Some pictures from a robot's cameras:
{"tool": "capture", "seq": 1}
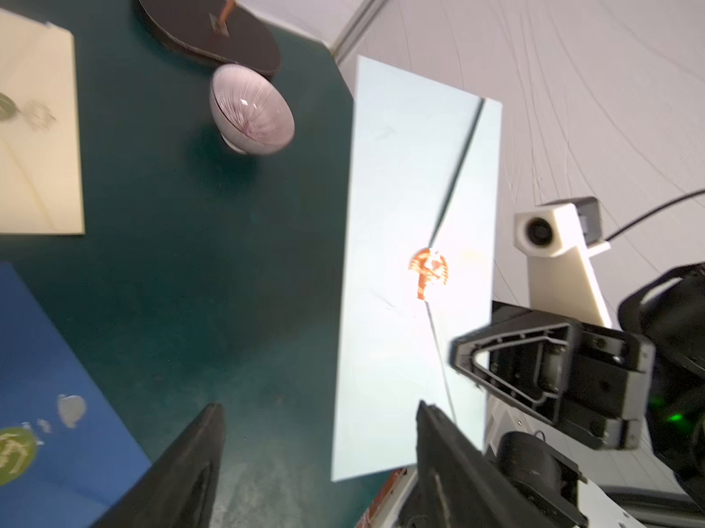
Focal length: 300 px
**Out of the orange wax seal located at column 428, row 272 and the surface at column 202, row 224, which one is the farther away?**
the surface at column 202, row 224

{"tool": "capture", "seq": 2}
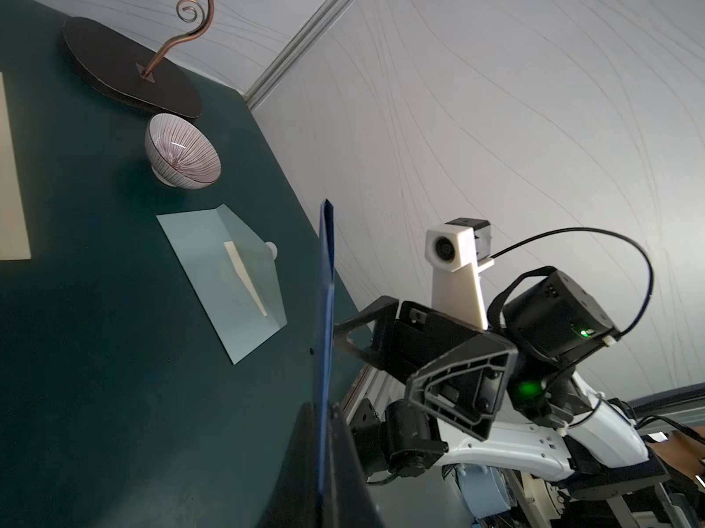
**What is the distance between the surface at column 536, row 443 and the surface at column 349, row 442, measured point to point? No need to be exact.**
0.52 m

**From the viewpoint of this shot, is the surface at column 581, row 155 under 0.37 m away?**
nope

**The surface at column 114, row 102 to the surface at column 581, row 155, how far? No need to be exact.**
0.79 m

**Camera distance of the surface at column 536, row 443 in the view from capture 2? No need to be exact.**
0.47 m

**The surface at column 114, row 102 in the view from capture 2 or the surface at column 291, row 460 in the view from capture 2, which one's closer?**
the surface at column 291, row 460 in the view from capture 2

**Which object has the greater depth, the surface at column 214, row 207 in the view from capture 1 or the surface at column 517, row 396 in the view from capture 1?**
the surface at column 214, row 207 in the view from capture 1

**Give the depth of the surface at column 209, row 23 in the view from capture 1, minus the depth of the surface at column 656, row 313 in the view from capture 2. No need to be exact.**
-0.20 m

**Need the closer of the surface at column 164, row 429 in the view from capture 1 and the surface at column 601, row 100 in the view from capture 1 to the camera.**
the surface at column 164, row 429 in the view from capture 1

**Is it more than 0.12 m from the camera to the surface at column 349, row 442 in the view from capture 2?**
nope

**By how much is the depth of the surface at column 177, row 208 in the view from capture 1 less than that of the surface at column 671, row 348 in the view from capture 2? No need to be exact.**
0.31 m

